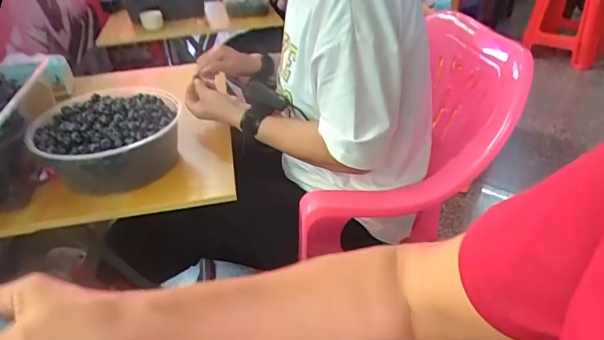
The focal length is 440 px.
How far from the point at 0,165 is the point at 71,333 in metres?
0.44

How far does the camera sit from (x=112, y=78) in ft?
3.78

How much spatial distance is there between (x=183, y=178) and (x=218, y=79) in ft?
0.90

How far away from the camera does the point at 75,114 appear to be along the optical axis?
0.72 meters

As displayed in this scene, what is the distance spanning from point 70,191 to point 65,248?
0.48 m

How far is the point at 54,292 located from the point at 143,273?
666 mm

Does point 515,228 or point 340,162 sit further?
point 340,162

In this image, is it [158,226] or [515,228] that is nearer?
[515,228]

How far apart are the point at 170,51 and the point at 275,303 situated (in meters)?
2.50

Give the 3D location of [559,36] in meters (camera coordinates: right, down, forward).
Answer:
(1.225, -0.636, 2.081)

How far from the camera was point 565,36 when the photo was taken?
2.07 m

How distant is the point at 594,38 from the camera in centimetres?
211.3

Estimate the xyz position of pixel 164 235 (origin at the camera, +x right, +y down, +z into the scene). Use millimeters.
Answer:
(-269, 129, 856)

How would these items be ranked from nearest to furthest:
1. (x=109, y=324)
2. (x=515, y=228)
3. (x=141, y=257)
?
(x=515, y=228) < (x=109, y=324) < (x=141, y=257)

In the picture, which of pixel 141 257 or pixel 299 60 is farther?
pixel 141 257

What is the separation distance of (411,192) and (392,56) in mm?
230

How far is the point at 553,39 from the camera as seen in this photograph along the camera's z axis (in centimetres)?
207.0

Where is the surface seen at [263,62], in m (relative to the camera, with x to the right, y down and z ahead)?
(-0.088, -0.243, 0.988)

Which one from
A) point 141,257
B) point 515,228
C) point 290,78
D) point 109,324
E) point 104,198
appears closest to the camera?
point 515,228

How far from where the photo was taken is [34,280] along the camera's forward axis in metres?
0.32

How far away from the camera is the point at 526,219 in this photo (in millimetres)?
263

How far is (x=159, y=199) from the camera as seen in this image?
26.61 inches

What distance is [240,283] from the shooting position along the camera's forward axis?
335 mm
